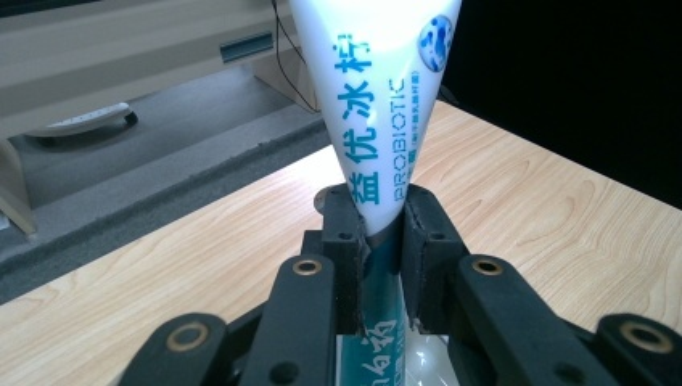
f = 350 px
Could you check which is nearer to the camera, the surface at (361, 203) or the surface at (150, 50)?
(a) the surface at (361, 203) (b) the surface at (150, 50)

(a)

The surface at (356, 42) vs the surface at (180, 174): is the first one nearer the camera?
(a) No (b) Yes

(b)

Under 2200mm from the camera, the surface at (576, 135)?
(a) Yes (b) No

(a)

